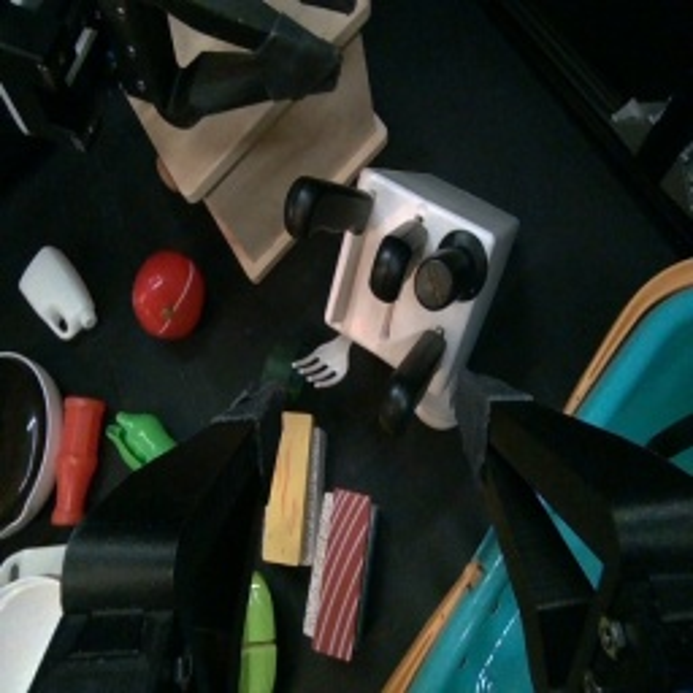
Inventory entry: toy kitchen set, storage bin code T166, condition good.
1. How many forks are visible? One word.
One
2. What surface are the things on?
They are on a dark, nearly black surface.
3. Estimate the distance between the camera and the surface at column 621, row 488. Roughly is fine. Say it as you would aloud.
Three inches
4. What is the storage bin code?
The storage bin code is T166.
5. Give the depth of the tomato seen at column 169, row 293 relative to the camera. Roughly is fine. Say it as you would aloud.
Thirteen inches
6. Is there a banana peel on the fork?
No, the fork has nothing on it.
